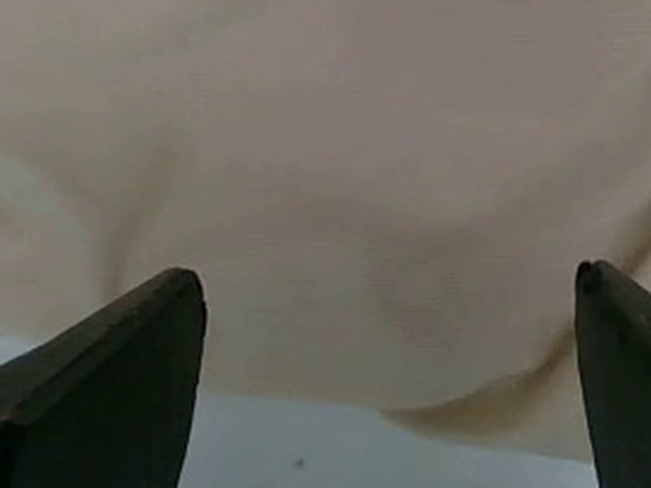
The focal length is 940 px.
**Looking at this photo, what's the depth of the spot at (228, 221)?
A: 14.9 centimetres
B: 24.3 centimetres
C: 39.7 centimetres
D: 9.1 centimetres**
B

**Looking at this photo, what's the depth of the spot at (289, 363)?
A: 25.1 centimetres
B: 46.5 centimetres**
A

**Looking at this photo, what's the depth of the spot at (195, 200)?
A: 24.4 centimetres
B: 40.8 centimetres**
A

**Looking at this photo, what's the depth of the spot at (420, 145)?
A: 163.7 centimetres
B: 43.6 centimetres
C: 22.5 centimetres
D: 84.5 centimetres**
C

**Looking at this photo, what's the depth of the spot at (13, 36)?
A: 5.7 centimetres
B: 9.1 centimetres
C: 14.7 centimetres
D: 23.6 centimetres**
D

**Looking at this photo, what's the depth of the spot at (562, 223)?
A: 15.4 centimetres
B: 22.2 centimetres
C: 7.4 centimetres
D: 10.7 centimetres**
B

**Next, the distance between the spot at (13, 36) and the spot at (562, 223).
A: 14.3 centimetres
B: 5.4 centimetres
C: 23.1 centimetres
D: 8.8 centimetres**
A

**What's the z-distance of the spot at (432, 245) from the camera?
A: 23.2 centimetres
B: 4.1 centimetres
C: 7.3 centimetres
D: 13.0 centimetres**
A

